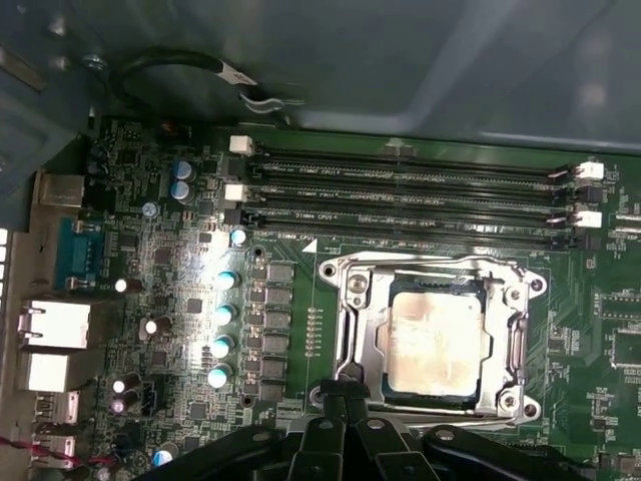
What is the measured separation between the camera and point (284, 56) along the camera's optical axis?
0.129m

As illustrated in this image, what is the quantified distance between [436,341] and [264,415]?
8.3 cm

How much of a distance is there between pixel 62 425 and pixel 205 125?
14.3 cm

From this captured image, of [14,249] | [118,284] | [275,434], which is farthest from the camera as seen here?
[118,284]

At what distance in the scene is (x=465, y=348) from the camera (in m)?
0.171

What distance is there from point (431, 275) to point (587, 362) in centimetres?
8.4

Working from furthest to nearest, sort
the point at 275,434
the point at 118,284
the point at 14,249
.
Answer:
1. the point at 118,284
2. the point at 14,249
3. the point at 275,434

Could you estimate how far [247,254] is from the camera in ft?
0.590

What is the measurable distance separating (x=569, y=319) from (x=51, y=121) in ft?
0.717

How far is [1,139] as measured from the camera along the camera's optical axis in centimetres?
10.9

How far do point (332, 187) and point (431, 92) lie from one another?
58mm

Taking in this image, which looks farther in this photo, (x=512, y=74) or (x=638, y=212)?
(x=638, y=212)

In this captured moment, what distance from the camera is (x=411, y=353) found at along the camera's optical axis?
0.171m

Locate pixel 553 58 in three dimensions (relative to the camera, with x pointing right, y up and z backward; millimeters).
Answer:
(68, 54, -114)

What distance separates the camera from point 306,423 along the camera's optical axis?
11.6cm

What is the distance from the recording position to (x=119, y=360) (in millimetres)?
177

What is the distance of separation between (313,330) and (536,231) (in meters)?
0.111

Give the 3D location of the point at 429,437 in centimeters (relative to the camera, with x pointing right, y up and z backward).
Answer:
(3.0, -5.3, -10.9)

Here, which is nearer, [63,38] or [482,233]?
[63,38]

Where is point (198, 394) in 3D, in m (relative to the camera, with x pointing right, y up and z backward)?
(-0.055, -0.067, -0.177)

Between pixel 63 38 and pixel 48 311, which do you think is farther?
pixel 48 311

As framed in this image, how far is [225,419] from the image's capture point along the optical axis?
0.176 metres

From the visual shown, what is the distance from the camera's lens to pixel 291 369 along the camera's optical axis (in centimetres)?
17.8
